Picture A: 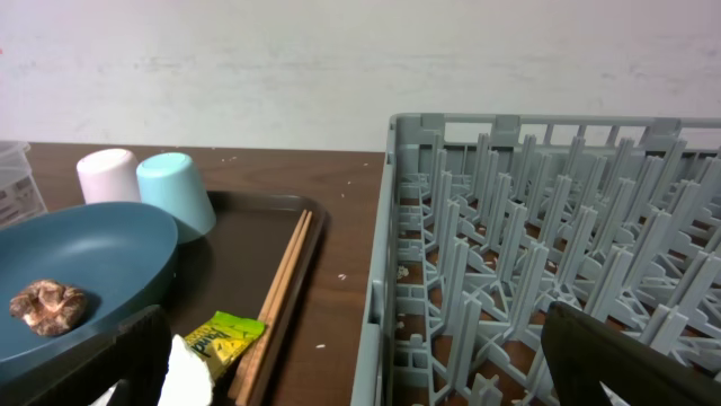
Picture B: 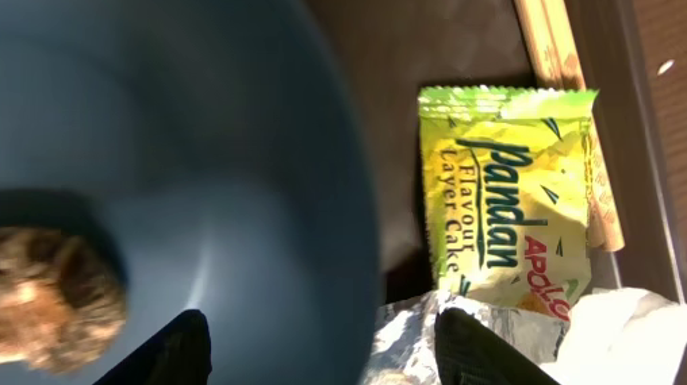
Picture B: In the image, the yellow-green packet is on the right.
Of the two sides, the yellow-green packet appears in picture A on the left.
